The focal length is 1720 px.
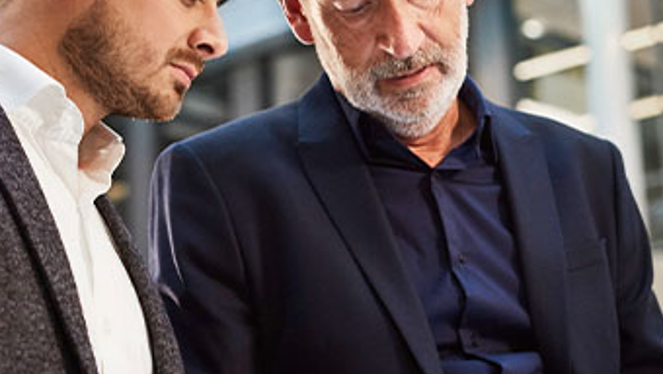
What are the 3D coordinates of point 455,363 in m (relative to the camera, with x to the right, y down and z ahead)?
(0.17, 0.24, 2.37)

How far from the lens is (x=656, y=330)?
2.56 meters

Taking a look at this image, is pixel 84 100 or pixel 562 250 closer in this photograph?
pixel 84 100

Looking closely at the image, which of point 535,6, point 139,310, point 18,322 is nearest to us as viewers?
point 18,322

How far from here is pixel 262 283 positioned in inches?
94.5

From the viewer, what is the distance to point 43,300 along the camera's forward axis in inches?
69.8

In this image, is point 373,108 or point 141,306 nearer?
point 141,306

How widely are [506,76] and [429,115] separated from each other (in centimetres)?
1088

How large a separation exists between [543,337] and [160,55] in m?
0.72

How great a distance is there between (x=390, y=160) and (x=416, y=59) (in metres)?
0.17

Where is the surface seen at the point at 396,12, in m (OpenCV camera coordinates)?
(0.09, -0.25, 2.44)

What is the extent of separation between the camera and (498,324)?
7.86ft

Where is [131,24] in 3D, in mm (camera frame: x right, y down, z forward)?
(-236, -193, 2023)

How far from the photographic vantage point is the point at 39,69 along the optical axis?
78.5 inches

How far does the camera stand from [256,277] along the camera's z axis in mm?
2394

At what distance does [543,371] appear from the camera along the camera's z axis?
7.90ft

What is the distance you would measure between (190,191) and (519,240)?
0.47 metres

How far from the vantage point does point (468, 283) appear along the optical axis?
241cm

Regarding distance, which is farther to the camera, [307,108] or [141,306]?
[307,108]

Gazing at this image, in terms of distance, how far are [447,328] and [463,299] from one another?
0.15 feet

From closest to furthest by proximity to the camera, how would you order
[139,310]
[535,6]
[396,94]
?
[139,310] → [396,94] → [535,6]

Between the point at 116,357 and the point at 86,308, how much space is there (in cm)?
6

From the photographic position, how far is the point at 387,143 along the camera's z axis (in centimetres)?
253
